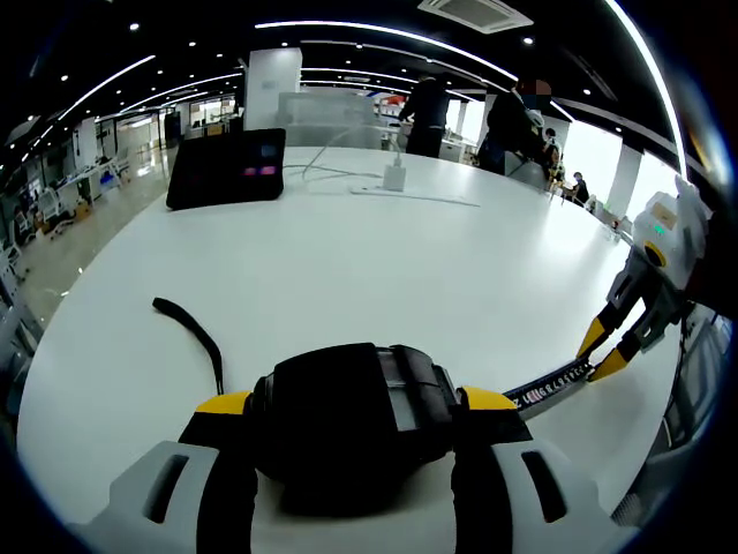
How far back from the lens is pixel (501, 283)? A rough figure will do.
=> The depth is 27 centimeters.
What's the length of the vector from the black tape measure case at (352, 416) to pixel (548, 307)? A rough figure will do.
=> They're about 30 centimeters apart.
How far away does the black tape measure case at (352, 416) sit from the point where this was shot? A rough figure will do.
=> Roughly 6 centimeters from the viewpoint.
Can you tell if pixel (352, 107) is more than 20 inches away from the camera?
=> Yep.
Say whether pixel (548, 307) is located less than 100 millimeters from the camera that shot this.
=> Nope.
